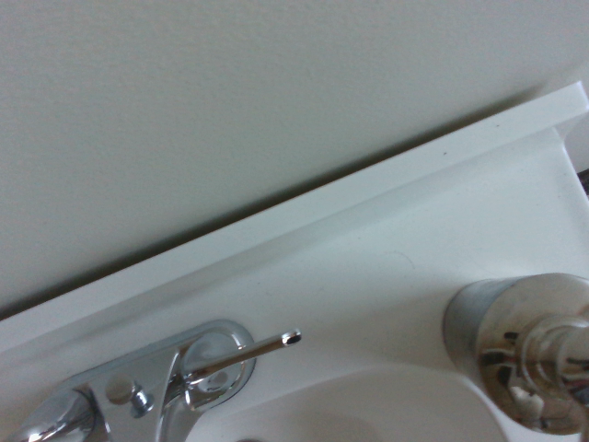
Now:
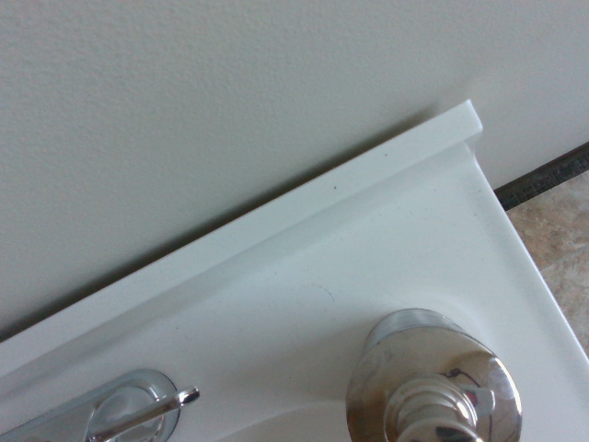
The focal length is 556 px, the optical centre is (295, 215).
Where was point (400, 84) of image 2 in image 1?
[534, 53]
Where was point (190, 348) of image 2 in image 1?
[271, 303]
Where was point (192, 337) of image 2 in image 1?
[273, 292]
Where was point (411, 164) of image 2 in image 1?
[519, 136]
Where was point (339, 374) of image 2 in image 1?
[413, 339]
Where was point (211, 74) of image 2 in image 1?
[405, 12]
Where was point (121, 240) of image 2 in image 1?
[242, 183]
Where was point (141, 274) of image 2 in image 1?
[251, 220]
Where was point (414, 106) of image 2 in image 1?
[531, 80]
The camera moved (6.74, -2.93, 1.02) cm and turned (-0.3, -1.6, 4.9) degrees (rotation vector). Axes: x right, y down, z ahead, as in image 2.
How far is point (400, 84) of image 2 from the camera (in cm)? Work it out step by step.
Match in image 1: (534, 53)
Lens distortion: small
Without the rotation = (534, 53) rotated by (0.3, 1.6, -4.9) degrees = (538, 27)
Shift in x = 538 - 400 = 138 px
Pixels from centre = 538 - 295 = 243 px
Depth = (focal length * move right - pixels from centre * move ahead) / shift = (556 * 6.74 - 243 * 1.02) / 138 = (3747.44 - 247.86) / 138 = 3499.58 / 138 = 25.4 cm
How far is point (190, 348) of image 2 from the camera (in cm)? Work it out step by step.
Match in image 1: (271, 303)
Lens distortion: small
Without the rotation = (271, 303) rotated by (0.3, 1.6, -4.9) degrees = (294, 301)
Shift in x = 294 - 190 = 104 px
Pixels from centre = 294 - 295 = -1 px
Depth = (focal length * move right - pixels from centre * move ahead) / shift = (556 * 6.74 - (-1) * 1.02) / 104 = (3747.44 - (-1.02)) / 104 = 3748.46 / 104 = 36.0 cm
